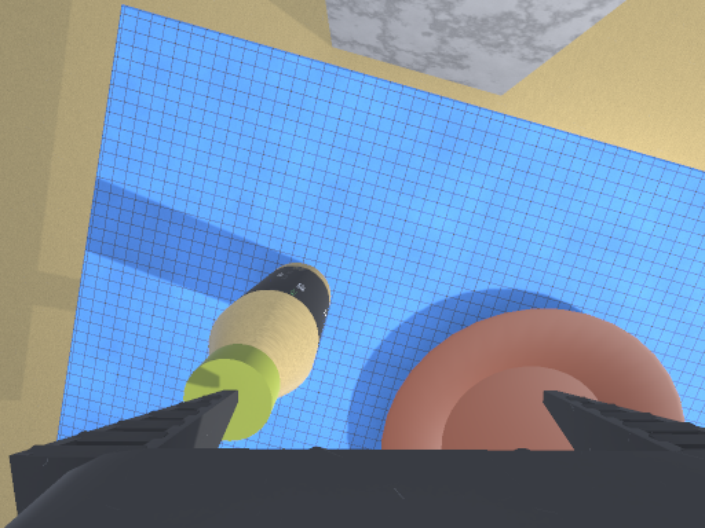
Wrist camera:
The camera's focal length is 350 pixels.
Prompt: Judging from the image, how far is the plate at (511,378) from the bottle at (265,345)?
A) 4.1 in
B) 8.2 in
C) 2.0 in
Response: B

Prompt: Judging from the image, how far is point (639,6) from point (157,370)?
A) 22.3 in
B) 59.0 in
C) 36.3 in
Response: B

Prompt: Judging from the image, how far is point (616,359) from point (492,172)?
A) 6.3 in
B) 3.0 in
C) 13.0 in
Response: A

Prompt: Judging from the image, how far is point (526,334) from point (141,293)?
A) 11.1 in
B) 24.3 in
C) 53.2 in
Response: A

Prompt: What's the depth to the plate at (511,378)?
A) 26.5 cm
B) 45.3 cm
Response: A

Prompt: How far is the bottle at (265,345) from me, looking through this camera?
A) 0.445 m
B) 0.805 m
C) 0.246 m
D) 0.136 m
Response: D

